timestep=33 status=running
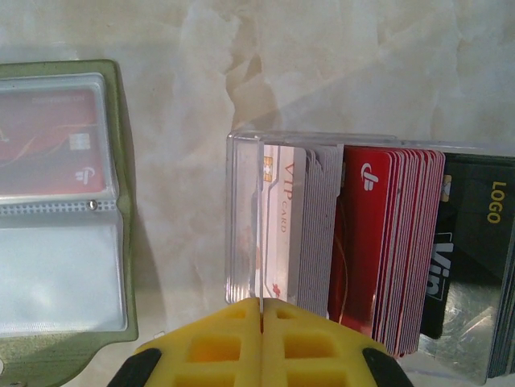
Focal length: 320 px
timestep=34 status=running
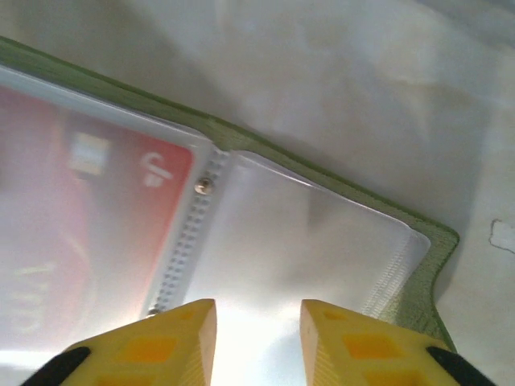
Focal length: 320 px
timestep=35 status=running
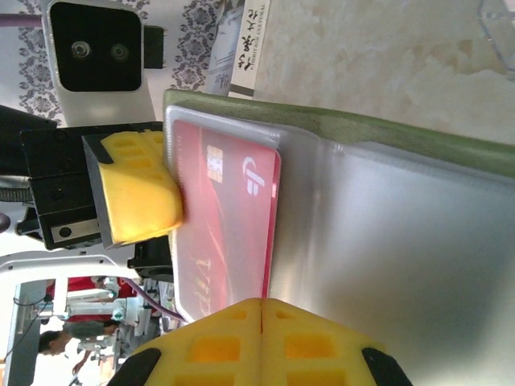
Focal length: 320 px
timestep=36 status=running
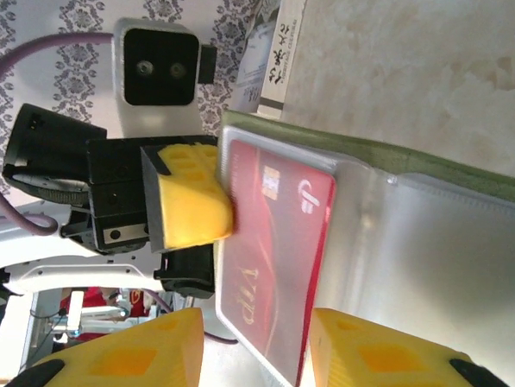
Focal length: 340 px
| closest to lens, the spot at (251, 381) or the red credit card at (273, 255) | the red credit card at (273, 255) |
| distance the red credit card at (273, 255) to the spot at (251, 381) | 44 centimetres |
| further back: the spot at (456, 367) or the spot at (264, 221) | the spot at (264, 221) |
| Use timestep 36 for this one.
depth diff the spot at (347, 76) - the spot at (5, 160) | 16 centimetres |
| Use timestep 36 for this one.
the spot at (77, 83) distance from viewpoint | 64 centimetres |
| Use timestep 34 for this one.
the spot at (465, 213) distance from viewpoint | 9 centimetres |
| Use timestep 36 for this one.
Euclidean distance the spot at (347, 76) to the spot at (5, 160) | 33 centimetres |
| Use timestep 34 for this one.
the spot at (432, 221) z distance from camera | 10 centimetres |
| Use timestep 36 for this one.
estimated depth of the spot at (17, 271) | 41 centimetres |
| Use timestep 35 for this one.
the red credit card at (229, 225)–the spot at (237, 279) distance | 2 centimetres |
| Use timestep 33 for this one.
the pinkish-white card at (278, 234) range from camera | 14 centimetres |
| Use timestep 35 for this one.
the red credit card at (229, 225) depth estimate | 11 centimetres |
